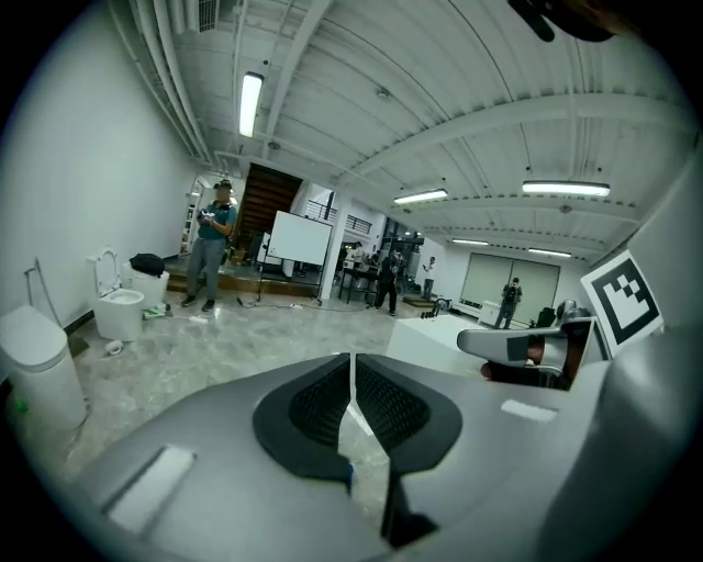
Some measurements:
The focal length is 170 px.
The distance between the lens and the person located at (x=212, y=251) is 5.9 ft.
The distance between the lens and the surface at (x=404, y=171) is 8.4 ft.
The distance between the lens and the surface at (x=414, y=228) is 16.4 ft.
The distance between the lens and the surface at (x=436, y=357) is 4.2 ft.
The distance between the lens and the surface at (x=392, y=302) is 12.8 ft.
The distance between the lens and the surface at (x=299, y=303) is 10.2 ft.
